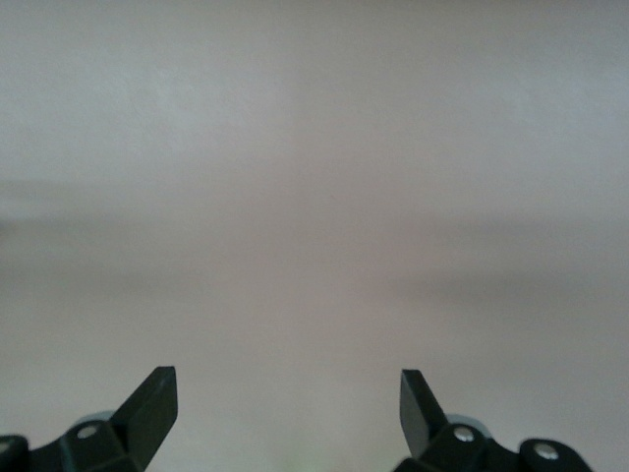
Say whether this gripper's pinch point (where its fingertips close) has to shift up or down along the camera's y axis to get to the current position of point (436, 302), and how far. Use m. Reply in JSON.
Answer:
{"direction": "down", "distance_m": 0.040}

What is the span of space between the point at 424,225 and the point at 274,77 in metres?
0.298

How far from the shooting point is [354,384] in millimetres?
628

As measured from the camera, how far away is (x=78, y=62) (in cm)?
52.8

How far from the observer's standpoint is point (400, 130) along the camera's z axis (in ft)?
1.733

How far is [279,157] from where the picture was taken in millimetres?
546

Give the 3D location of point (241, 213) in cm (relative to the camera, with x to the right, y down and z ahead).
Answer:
(-11.3, -3.5, 56.9)

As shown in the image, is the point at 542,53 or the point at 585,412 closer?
the point at 542,53

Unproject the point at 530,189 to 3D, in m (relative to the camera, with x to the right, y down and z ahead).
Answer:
(0.304, -0.069, 0.538)

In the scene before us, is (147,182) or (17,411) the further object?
(17,411)

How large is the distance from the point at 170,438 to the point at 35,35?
2.186ft

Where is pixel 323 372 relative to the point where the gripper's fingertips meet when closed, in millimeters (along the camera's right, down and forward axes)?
(22, 162, 461)

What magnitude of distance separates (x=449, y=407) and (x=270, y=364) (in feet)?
1.003

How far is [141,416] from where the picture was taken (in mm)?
118

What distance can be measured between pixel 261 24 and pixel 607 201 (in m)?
0.542

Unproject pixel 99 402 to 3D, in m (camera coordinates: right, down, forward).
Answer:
(-0.382, 0.290, 0.662)

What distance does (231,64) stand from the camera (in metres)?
0.518

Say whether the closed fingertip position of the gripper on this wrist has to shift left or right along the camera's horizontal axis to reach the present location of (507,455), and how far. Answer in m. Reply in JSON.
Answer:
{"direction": "right", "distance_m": 0.062}

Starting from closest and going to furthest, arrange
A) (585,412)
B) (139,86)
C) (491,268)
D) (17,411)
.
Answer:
(139,86) < (491,268) < (585,412) < (17,411)

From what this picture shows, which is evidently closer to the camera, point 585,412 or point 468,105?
point 468,105

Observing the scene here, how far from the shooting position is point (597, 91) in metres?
0.504

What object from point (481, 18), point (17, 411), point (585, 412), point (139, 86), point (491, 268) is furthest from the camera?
point (17, 411)

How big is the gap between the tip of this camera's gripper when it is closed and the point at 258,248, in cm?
42.6

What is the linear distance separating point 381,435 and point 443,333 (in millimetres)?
213

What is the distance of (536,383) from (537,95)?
44.4 cm

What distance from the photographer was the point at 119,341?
631 mm

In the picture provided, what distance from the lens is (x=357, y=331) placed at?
23.80 inches
